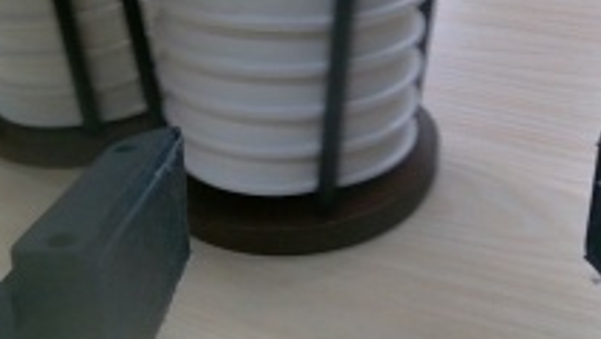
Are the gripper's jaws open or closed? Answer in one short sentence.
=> The gripper's jaws are open.
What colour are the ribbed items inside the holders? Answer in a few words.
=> White or pale grey
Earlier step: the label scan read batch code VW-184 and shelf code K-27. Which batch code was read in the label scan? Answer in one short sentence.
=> The batch code was VW-184.
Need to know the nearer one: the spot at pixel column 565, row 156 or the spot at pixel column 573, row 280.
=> the spot at pixel column 573, row 280
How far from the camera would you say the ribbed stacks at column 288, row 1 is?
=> about 162 millimetres
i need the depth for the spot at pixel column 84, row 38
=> about 226 millimetres
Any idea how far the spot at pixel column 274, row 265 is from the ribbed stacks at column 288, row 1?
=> about 81 millimetres
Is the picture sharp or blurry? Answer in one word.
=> Blurry
